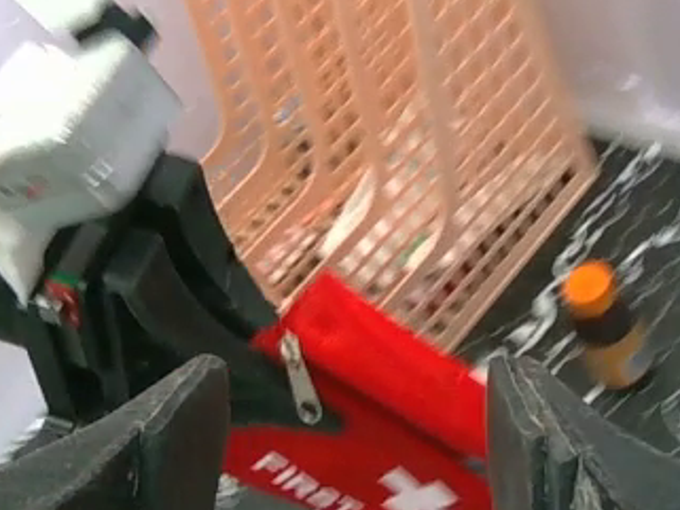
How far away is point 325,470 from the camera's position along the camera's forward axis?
0.335 meters

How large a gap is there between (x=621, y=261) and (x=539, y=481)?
21.83 inches

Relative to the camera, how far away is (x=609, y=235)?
25.23 inches

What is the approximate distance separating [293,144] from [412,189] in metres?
0.160

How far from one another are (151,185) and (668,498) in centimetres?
20.8

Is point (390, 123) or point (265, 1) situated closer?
point (390, 123)

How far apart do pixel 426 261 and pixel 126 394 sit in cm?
34.2

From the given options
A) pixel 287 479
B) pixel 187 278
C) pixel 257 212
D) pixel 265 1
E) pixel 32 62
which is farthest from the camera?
pixel 257 212

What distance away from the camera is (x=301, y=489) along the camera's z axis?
346 millimetres

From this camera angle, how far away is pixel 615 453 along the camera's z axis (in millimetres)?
92

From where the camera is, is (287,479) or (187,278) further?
(287,479)

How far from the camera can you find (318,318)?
0.283 metres

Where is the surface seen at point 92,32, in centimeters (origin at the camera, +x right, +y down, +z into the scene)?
(-6.3, -5.7, 21.8)

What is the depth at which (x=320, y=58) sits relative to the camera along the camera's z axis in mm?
684

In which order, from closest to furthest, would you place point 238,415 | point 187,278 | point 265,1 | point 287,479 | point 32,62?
point 32,62
point 187,278
point 238,415
point 287,479
point 265,1

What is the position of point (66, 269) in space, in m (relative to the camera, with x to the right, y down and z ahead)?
(-0.076, 0.004, 0.240)

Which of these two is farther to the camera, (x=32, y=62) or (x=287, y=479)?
(x=287, y=479)

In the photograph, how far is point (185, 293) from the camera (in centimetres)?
26.8

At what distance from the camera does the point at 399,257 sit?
0.688m

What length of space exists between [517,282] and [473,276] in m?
0.044

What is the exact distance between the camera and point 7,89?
0.707 feet

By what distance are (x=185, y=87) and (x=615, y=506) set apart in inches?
32.53

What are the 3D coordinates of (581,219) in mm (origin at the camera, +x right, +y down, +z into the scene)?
(197, -29, 666)
